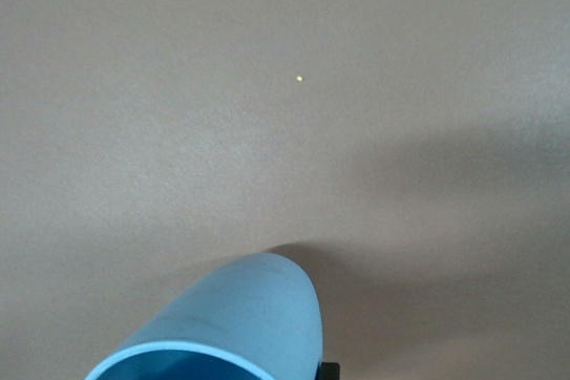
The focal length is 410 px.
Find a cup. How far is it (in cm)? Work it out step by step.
Location: (234, 344)
Endpoints: (121, 346), (313, 379)
Apparent size = √((313 − 121)² + (379 − 346)²) = 195 px
Real size ≈ 6.0 cm
Distance = focal length × real size ÷ apparent size = 410 × 6.0 ÷ 195 = 12.6 cm
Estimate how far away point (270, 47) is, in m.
0.212
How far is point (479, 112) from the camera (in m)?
0.214
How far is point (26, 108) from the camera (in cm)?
22.5
